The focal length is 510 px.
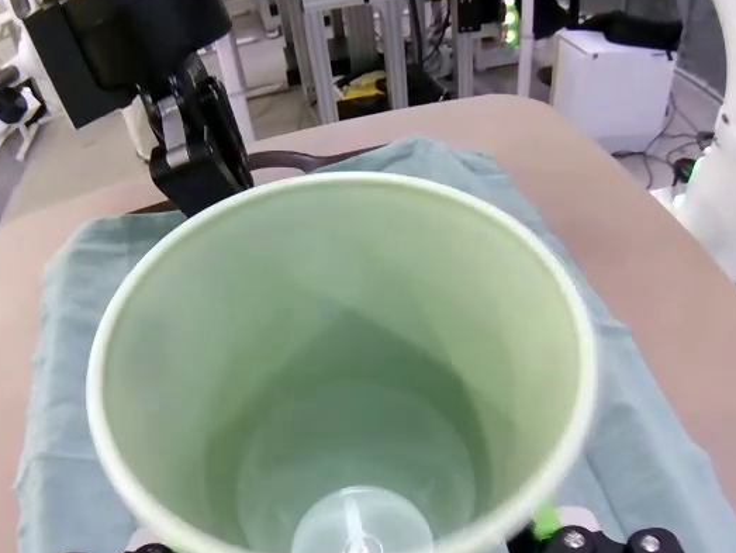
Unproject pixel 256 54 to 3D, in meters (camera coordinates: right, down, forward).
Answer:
(-0.735, -1.520, 3.201)

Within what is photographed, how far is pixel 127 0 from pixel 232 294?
15.0 cm

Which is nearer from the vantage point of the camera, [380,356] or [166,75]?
[380,356]

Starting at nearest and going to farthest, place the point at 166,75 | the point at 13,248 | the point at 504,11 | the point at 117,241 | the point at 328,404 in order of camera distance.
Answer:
1. the point at 328,404
2. the point at 166,75
3. the point at 117,241
4. the point at 13,248
5. the point at 504,11

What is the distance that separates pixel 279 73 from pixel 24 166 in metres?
1.643

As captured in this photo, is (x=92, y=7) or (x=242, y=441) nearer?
(x=242, y=441)

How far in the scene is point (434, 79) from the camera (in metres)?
2.090

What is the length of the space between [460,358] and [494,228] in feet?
0.137

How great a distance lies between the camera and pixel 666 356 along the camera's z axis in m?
0.267

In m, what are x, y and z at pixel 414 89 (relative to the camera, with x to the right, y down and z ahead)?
(0.198, -0.777, 2.027)

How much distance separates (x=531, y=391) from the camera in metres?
0.107

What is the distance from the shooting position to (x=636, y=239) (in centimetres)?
33.8

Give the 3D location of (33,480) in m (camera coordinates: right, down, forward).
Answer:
(-0.170, 0.102, 0.205)

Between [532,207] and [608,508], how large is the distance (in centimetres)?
22.9

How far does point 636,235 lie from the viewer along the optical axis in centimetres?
34.1

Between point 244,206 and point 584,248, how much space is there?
0.946 feet

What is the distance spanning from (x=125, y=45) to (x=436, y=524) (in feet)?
0.750

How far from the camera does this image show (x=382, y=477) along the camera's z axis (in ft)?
0.587

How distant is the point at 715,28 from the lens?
2.421 m

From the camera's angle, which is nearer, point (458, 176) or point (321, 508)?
point (321, 508)

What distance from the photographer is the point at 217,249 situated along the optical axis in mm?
110

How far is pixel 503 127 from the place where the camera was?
456 millimetres

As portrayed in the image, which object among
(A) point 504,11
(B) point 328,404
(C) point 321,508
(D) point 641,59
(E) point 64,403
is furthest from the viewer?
(A) point 504,11
